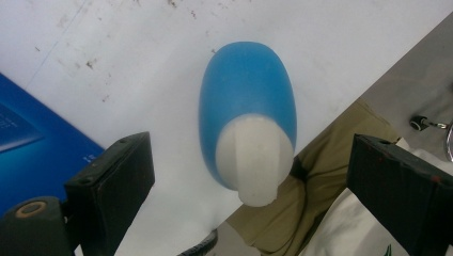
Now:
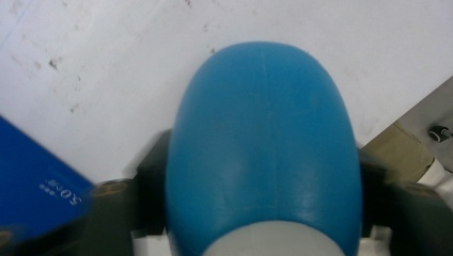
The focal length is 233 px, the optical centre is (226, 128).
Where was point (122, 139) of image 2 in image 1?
[143, 122]
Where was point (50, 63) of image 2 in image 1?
[87, 64]
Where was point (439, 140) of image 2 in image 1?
[420, 129]
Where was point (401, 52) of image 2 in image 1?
[354, 47]
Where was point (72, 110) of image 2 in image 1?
[103, 100]
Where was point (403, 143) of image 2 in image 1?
[372, 124]
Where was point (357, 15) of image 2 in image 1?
[320, 21]
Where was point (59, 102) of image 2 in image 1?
[93, 95]
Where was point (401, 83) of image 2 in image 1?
[356, 71]
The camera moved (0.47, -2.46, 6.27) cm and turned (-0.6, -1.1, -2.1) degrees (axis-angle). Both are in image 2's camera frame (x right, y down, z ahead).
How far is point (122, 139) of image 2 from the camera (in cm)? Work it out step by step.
Match in image 1: (143, 122)
Lens distortion: small
Corrected for the turn = (143, 122) rotated by (0.6, 1.1, 2.1) degrees = (148, 117)
Disparity in x = 148 − 122 = 26 px
Pixels from centre = 148 − 226 = -78 px
Depth = (focal length × move right − pixels from centre × move ahead) ÷ disparity = (233 × 0.47 − (-78) × 6.27) ÷ 26 = (109.51 − (-489.06)) ÷ 26 = 598.57 ÷ 26 = 23.0 cm
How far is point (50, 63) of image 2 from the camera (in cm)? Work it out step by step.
Match in image 1: (87, 64)
Lens distortion: small
Corrected for the turn = (87, 64) rotated by (0.6, 1.1, 2.1) degrees = (95, 57)
Disparity in x = 95 − 50 = 45 px
Pixels from centre = 95 − 226 = -131 px
Depth = (focal length × move right − pixels from centre × move ahead) ÷ disparity = (233 × 0.47 − (-131) × 6.27) ÷ 45 = (109.51 − (-821.37)) ÷ 45 = 930.88 ÷ 45 = 20.7 cm
